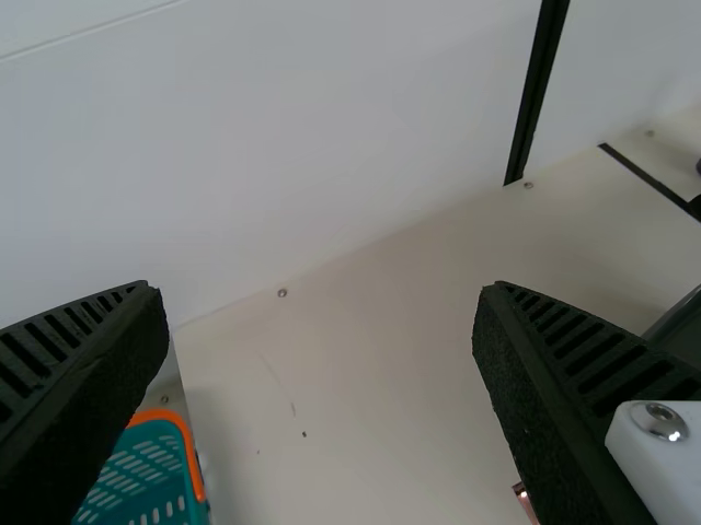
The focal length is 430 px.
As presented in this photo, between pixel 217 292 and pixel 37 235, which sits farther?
pixel 217 292

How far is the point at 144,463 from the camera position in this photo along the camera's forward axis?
1.877 feet

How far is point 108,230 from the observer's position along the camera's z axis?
0.463m

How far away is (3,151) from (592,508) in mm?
471

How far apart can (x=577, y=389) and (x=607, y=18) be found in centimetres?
64.1

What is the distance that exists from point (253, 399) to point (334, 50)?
1.397ft

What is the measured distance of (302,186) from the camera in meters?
0.535

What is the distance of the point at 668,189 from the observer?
663 mm

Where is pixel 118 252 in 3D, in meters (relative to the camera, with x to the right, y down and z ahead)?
(-0.267, -0.004, 0.489)

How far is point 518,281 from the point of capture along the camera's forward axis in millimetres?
603

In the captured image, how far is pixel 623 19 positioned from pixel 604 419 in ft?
2.206

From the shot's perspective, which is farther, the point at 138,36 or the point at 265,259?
the point at 265,259

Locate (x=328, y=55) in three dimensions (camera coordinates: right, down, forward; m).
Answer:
(-0.023, -0.202, 0.429)

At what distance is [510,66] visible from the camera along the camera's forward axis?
1.764 ft

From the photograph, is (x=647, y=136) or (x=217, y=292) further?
(x=647, y=136)

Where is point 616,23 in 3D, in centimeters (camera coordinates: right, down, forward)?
(35.0, -30.6, 55.7)

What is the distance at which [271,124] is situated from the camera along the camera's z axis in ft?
1.496

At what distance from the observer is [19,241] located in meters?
0.429

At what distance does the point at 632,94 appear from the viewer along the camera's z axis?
0.681m

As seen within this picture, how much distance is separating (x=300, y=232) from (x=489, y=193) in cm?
32.8

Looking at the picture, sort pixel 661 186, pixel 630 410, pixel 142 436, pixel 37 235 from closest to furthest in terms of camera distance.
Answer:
pixel 630 410 → pixel 37 235 → pixel 142 436 → pixel 661 186

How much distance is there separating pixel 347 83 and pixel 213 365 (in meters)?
0.406

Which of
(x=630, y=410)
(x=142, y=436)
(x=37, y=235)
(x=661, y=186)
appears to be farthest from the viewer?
(x=661, y=186)
